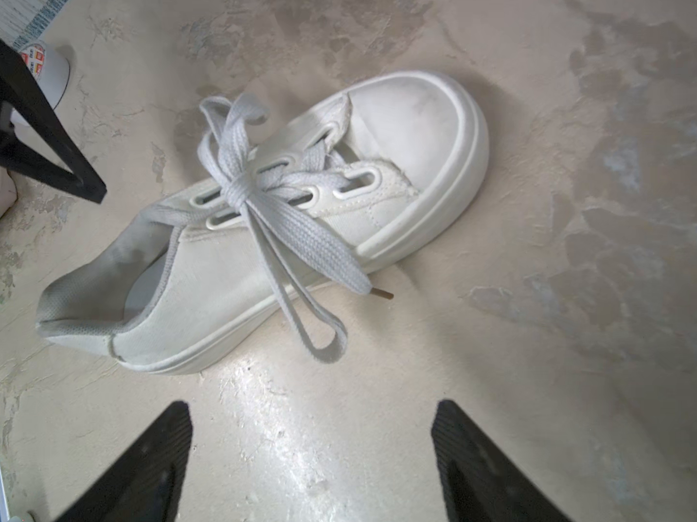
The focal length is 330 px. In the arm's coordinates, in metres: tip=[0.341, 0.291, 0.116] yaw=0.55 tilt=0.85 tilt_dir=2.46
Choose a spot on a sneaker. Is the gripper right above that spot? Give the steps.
Sneaker: pixel (312, 207)
Spot straight below the gripper: (372, 388)
Offset right in the image ≈ -0.014 m
Offset up in the image ≈ 0.081 m
Image right, in the arm's axes = (cos(yaw), sin(yaw)) = (cos(0.55), sin(0.55)) = (0.853, 0.523)
Image up, in the arm's axes = (-sin(yaw), cos(yaw)) = (-0.523, 0.853)
Move = offset right × image right + offset up × image up = -0.014 × (0.853, 0.523) + 0.081 × (-0.523, 0.853) = (-0.054, 0.062) m
New position = tip + move = (0.341, 0.291) + (-0.054, 0.062) = (0.287, 0.353) m
Length of the move = √((-0.054)² + 0.062²) = 0.082 m
Lined up (within 0.02 m)? 0.082 ≥ 0.02, so no
